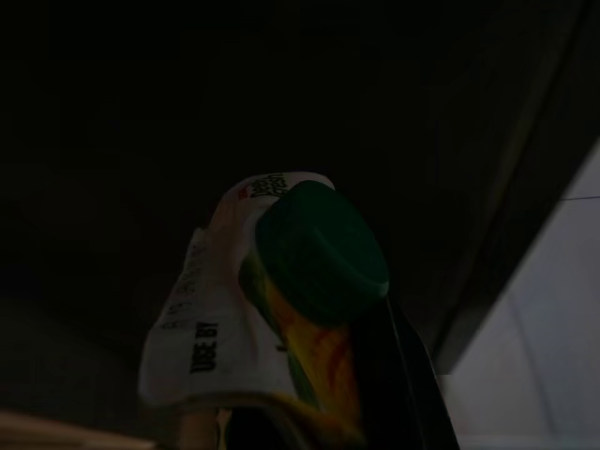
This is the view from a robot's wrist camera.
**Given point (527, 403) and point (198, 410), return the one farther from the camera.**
Point (527, 403).

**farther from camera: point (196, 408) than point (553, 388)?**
No.

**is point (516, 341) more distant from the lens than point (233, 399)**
Yes.

